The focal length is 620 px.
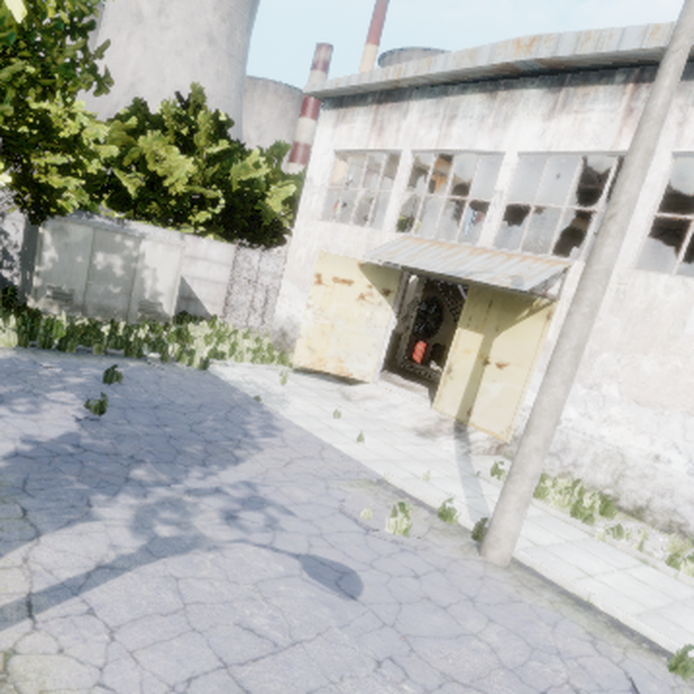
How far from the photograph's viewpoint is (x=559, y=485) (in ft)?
49.9

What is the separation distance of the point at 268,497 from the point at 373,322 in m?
11.8

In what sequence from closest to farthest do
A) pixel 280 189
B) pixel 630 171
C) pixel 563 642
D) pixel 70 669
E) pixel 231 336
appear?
pixel 70 669 < pixel 563 642 < pixel 630 171 < pixel 231 336 < pixel 280 189

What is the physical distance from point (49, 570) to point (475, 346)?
1441cm

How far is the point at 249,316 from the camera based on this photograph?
28.1 m

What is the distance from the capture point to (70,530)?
7.33m

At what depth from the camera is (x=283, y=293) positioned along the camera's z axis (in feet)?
85.1

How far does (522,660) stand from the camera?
24.3 feet

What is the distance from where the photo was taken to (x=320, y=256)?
20823mm

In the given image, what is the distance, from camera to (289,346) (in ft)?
82.9

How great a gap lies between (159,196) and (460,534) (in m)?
20.5

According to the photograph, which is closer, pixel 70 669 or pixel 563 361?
pixel 70 669

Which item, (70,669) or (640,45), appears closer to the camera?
(70,669)

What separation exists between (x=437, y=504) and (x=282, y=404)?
6.36 m

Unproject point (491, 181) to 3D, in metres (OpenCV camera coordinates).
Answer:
(5.73, -6.65, 27.74)

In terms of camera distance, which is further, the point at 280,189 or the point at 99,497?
the point at 280,189

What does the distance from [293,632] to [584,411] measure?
11.6 m

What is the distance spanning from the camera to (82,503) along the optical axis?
26.7 ft

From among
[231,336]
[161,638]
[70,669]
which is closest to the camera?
[70,669]

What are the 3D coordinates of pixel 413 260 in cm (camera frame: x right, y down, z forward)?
(183, -242, 1911)

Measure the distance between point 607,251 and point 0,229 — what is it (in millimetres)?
21480

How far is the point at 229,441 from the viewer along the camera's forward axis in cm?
1261

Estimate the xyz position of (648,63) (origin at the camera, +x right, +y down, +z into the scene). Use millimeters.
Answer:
(6887, -6502, 16577)
